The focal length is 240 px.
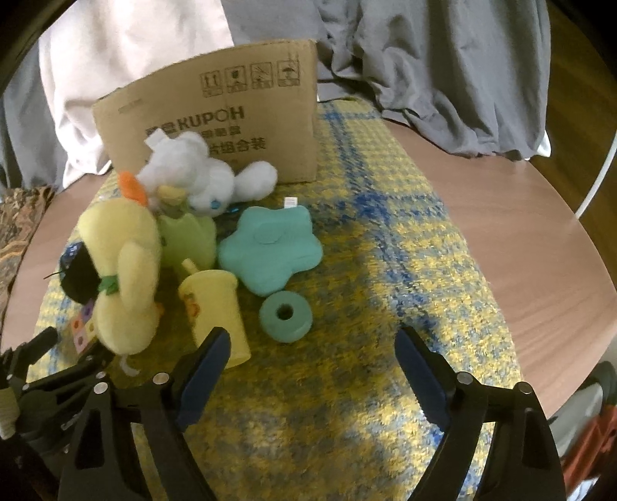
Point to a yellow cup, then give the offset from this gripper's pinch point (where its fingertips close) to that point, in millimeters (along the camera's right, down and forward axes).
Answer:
(216, 308), offset (-58, -11, 1)

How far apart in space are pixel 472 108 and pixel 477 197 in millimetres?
186

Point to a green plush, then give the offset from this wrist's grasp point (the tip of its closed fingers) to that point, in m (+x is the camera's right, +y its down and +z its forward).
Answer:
(189, 239), offset (-0.087, -0.054, 0.020)

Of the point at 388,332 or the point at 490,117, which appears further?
the point at 490,117

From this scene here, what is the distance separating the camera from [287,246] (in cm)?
16.8

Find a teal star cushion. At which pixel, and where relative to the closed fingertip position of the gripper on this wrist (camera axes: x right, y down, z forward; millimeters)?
(270, 247), offset (-31, -49, 37)

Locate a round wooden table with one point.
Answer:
(540, 251)

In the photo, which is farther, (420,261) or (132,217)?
(420,261)

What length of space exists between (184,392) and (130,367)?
12.5 cm

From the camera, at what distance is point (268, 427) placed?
0.118m

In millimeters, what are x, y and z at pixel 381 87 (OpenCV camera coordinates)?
(139, -361, 370)

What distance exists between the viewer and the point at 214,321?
0.417ft

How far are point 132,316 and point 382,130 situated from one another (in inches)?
16.20

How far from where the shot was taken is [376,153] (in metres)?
0.291

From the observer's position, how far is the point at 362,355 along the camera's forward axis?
144mm

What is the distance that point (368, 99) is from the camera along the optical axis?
0.438 m

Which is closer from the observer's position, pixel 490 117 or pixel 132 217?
pixel 132 217

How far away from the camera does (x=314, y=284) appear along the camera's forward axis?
6.89 inches

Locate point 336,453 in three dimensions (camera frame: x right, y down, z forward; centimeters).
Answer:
(1.4, 11.1, 10.8)

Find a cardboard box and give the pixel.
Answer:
[216,123]

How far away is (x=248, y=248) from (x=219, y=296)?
45 millimetres

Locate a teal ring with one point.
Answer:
(285, 316)

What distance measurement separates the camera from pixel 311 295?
0.557ft
